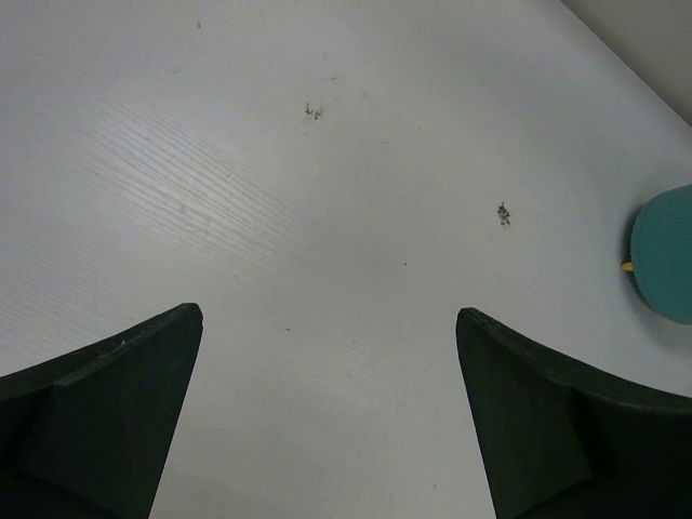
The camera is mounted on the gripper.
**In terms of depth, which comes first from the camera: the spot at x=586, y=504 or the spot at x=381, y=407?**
the spot at x=586, y=504

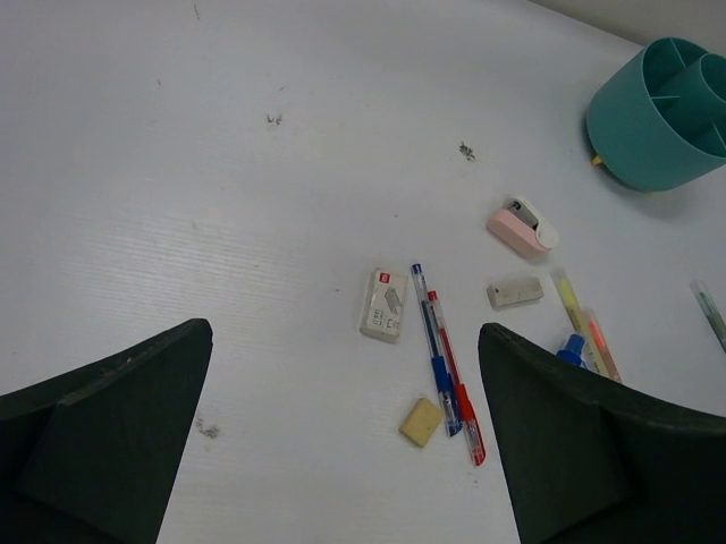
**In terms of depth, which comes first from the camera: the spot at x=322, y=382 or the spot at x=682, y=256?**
the spot at x=322, y=382

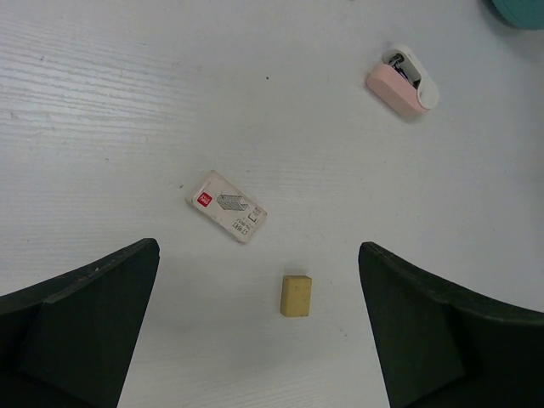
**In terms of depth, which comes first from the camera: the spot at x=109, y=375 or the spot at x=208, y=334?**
the spot at x=109, y=375

